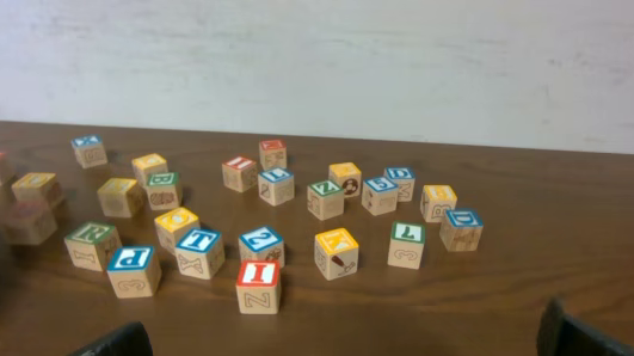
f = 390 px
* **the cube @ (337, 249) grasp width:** 3.9 centimetres
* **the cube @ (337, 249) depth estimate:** 32.9 centimetres
